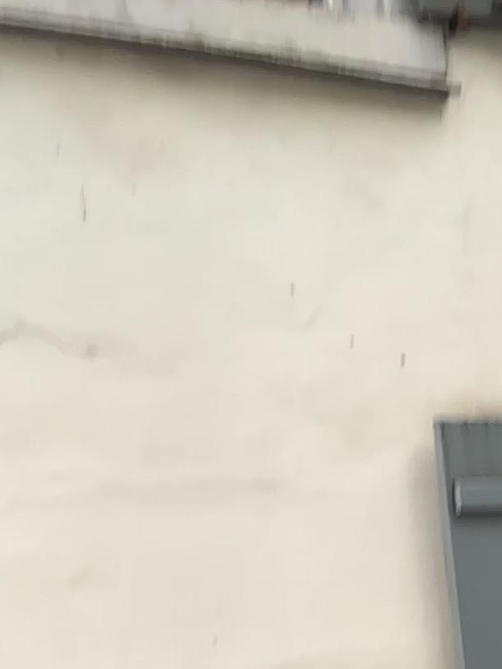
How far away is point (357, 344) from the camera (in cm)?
340

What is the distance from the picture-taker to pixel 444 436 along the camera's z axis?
11.1 ft

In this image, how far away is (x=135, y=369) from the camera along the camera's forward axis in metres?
3.13

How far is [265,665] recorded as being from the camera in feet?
10.1

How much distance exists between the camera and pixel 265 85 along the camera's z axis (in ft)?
11.4

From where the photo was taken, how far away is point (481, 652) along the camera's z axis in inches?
128

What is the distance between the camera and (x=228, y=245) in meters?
3.32

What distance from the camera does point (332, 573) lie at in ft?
10.5

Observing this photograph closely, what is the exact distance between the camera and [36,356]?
9.97 ft
